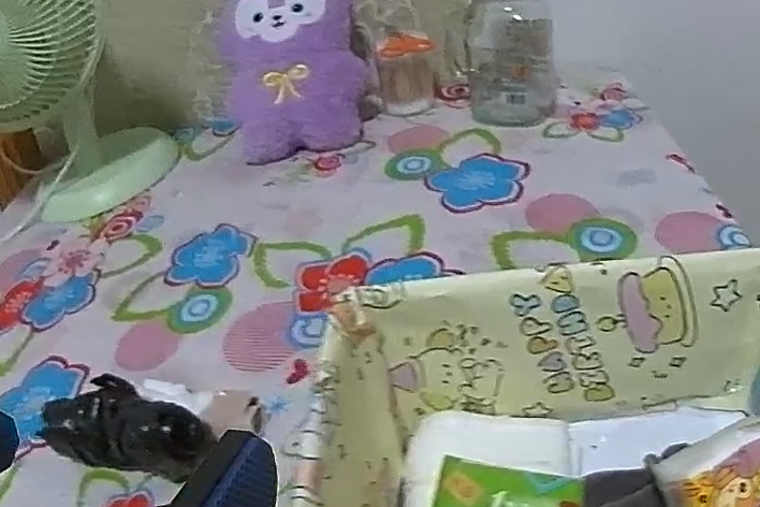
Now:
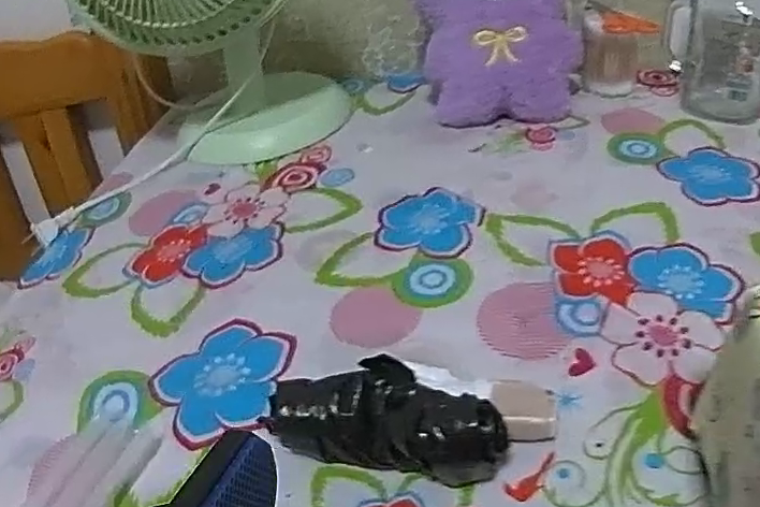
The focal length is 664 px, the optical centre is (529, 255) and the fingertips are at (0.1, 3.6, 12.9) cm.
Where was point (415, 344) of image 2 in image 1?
[171, 366]
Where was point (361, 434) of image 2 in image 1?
[100, 441]
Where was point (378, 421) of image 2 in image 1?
[107, 429]
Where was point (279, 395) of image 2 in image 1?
[45, 412]
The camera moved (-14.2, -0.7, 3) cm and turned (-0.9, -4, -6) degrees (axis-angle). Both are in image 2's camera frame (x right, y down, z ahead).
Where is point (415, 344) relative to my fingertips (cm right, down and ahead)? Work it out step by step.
Match in image 1: (171, 366)
Lens distortion: too large to triangulate
Depth ≈ 35.7 cm
Right of the camera = (x − centre x) × depth / focal length = (415 − 529) × 35.7 / 664 = -6.1 cm
Down from the camera = (y − centre y) × depth / focal length = (344 − 255) × 35.7 / 664 = 4.8 cm
Offset = (right, down, depth) − fingertips = (-6.1, 4.8, 35.7) − (0.1, 3.6, 12.9) = (-6.2, 1.2, 22.8) cm
Would closing now pinch that exact spot? no
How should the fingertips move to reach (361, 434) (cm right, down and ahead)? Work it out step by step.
Match in image 1: (100, 441)
Lens distortion: too large to triangulate
Depth ≈ 27.3 cm
Right of the camera ≈ -7.3 cm
Down from the camera ≈ 7.7 cm
Offset = (right, down, depth) − fingertips = (-7.3, 7.7, 27.3) − (0.1, 3.6, 12.9) = (-7.4, 4.1, 14.4) cm
Would closing now pinch that exact spot? no
